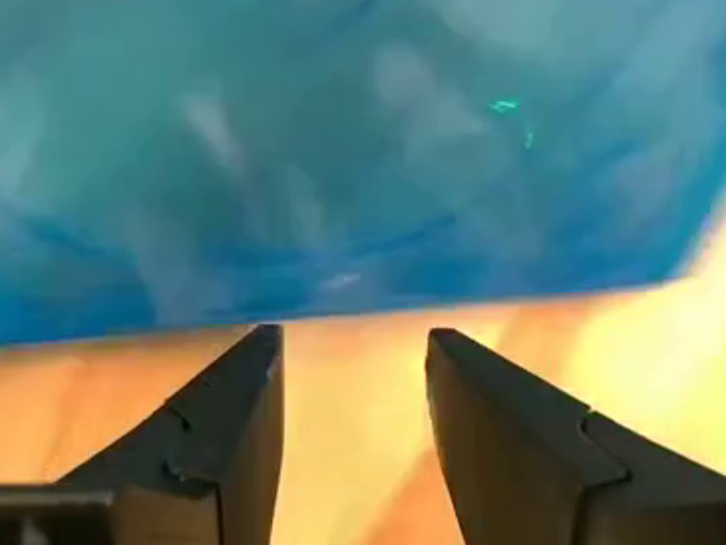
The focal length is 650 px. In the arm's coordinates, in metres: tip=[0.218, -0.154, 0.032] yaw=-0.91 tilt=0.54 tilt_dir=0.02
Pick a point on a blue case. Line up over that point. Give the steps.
Blue case: pixel (158, 104)
Spot straight below the gripper: (266, 334)
Gap right in the image ~ -0.028 m
Gap up in the image ~ 0.056 m
Image right, in the arm's axes = (cos(yaw), sin(yaw)) = (cos(-0.91), sin(-0.91)) = (0.614, -0.790)
Image up, in the arm's axes = (-sin(yaw), cos(yaw)) = (0.790, 0.614)
Move = gap right * image right + gap up * image up = -0.028 * (0.614, -0.790) + 0.056 * (0.790, 0.614) = (0.027, 0.057) m
New position = tip + move = (0.218, -0.154) + (0.027, 0.057) = (0.245, -0.097) m
Distance to move = sqrt(0.027**2 + 0.057**2) = 0.063 m
Lined up before the move (within 0.02 m)? 0.063 >= 0.02, so no
